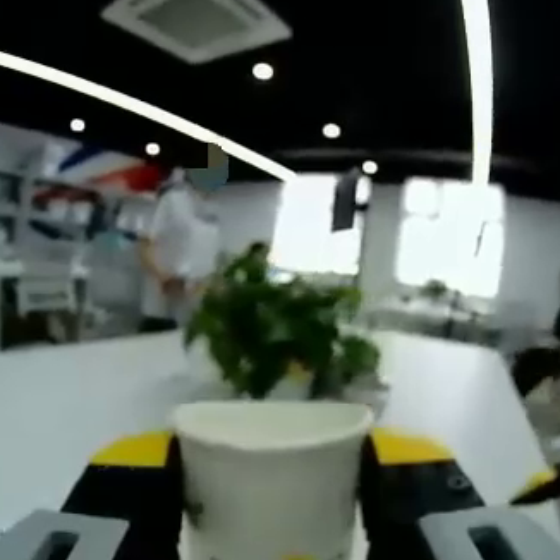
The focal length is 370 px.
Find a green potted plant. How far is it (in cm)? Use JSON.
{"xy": [267, 330], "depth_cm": 59.2}
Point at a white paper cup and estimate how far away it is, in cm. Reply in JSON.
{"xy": [270, 468], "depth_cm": 7.8}
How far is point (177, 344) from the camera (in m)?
1.16
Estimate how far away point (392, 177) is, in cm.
536.2
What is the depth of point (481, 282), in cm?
455.7
